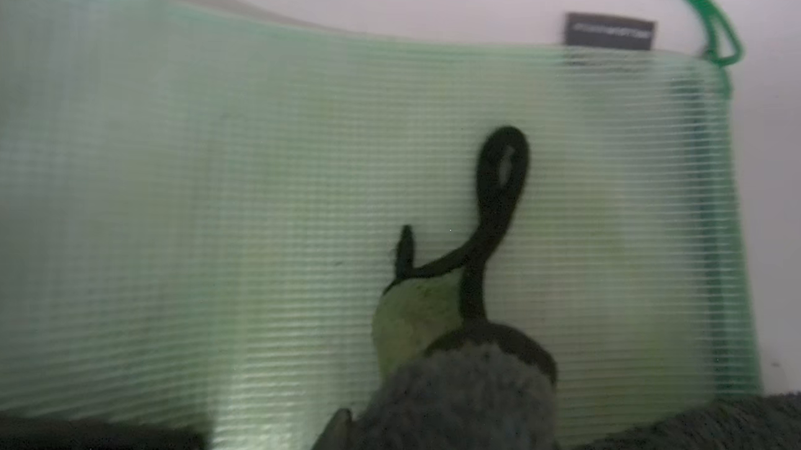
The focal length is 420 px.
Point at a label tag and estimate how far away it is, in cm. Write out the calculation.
Location: (594, 30)
Edge pixels: (565, 28), (654, 35)
Size in the image = √((654 - 565)² + (35 - 28)²) = 89 px
Actual size ≈ 3.8 cm
Distance from the camera = focal length × actual size / size in the image = 420 × 3.8 / 89 = 17.9 cm
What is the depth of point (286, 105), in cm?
14.4
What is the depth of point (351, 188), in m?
0.142
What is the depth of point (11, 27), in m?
0.138
